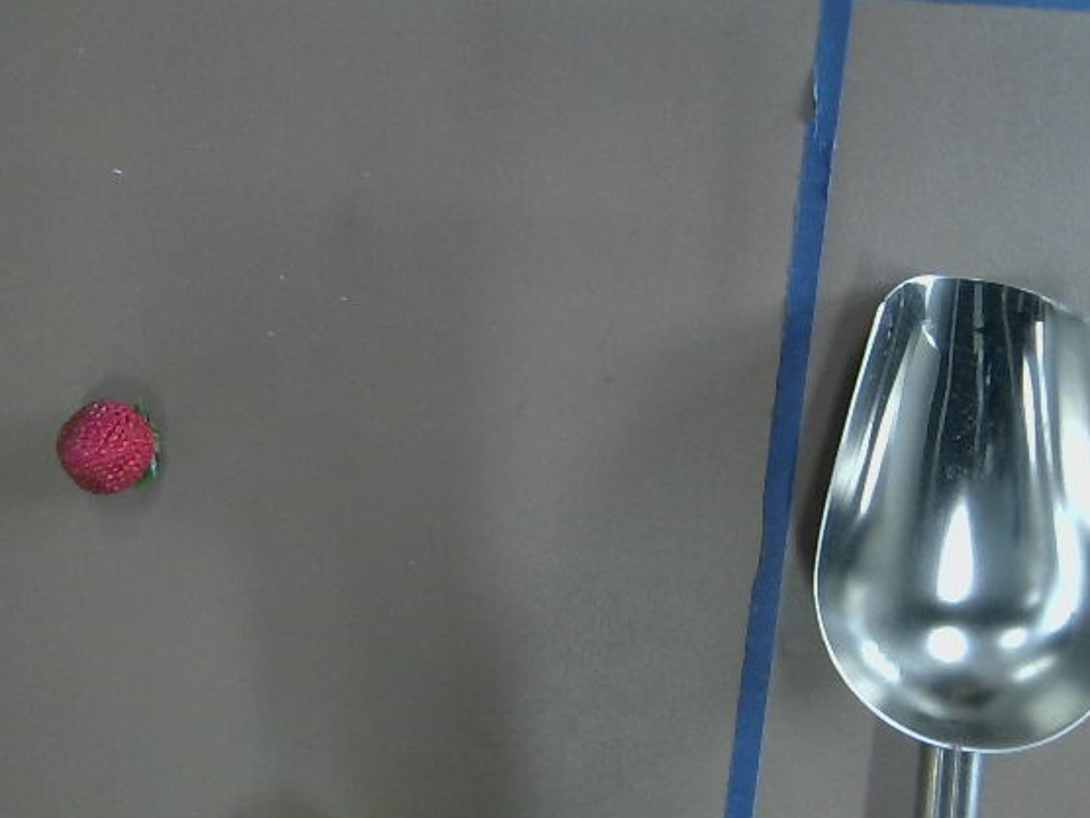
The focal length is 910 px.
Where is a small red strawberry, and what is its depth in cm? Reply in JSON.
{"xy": [104, 444], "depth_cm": 30.6}
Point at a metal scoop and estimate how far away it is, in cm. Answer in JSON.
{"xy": [973, 565], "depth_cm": 29.3}
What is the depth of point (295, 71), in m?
0.309
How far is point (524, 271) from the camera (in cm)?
31.2
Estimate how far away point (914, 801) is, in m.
0.323
